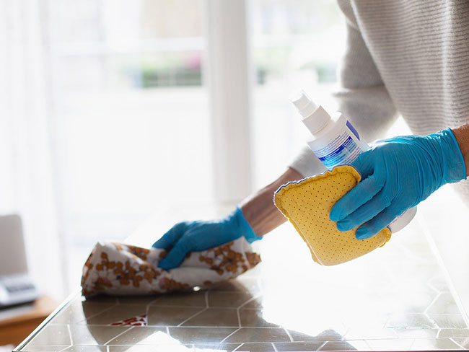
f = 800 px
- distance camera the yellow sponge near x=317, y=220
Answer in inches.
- I'd say 39.3 inches.
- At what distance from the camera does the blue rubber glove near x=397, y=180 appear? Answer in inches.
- I'd say 39.6 inches.
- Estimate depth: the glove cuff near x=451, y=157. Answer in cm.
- Looks like 104.0 centimeters.
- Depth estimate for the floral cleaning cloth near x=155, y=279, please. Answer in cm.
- Somewhere near 115.0 centimeters.
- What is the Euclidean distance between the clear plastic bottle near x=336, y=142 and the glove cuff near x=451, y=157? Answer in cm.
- Just about 16.0 centimeters.
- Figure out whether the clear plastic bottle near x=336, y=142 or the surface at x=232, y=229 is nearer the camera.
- The closer one is the clear plastic bottle near x=336, y=142.
